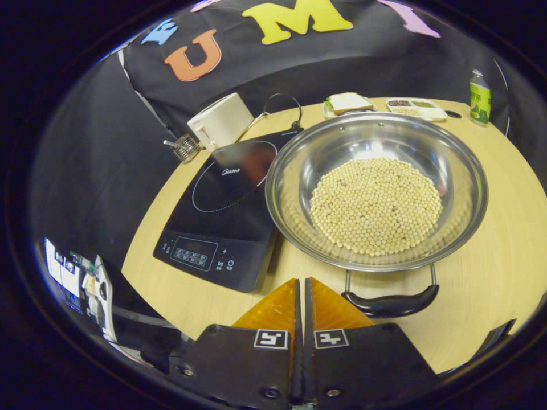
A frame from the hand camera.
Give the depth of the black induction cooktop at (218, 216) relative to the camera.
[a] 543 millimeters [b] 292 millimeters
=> b
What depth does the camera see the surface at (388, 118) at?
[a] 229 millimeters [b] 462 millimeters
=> a
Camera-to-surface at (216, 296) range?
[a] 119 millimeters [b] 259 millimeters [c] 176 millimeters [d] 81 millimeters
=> b
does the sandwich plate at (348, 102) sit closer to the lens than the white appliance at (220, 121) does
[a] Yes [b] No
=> a
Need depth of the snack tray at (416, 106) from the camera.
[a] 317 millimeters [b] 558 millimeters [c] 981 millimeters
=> a
